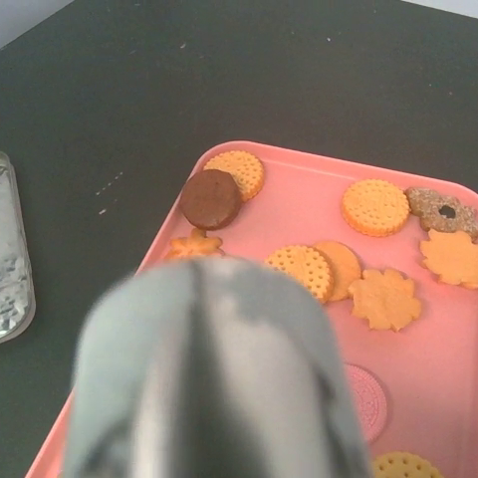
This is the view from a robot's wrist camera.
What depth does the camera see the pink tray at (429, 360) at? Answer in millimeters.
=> approximately 249 mm
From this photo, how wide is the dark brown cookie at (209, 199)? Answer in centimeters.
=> approximately 4.4 cm
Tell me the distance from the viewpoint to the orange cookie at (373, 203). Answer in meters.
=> approximately 0.305 m
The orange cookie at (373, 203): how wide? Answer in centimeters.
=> approximately 4.7 cm
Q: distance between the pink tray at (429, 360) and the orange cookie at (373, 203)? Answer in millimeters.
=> approximately 112 mm
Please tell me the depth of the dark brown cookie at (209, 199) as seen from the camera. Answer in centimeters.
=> approximately 30.5 cm
